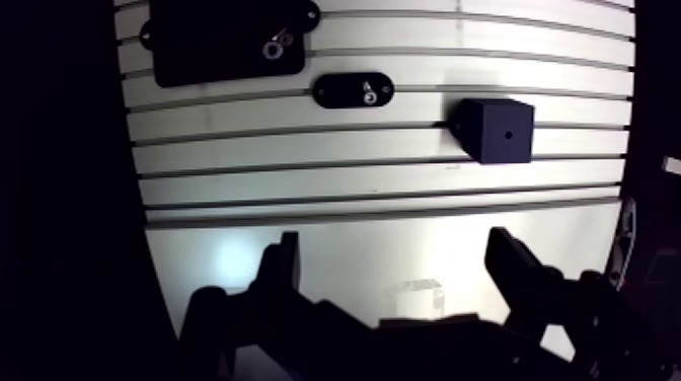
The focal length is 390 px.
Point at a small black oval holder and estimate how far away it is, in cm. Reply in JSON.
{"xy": [351, 90], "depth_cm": 48.0}
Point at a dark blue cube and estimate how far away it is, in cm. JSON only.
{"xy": [496, 130], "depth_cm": 43.9}
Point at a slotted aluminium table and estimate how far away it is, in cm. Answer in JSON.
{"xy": [303, 177], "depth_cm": 53.4}
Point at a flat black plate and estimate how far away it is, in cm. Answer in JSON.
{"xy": [228, 42], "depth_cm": 46.1}
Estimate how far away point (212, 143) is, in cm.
51.7
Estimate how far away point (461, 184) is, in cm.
54.0
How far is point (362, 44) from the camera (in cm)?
47.1
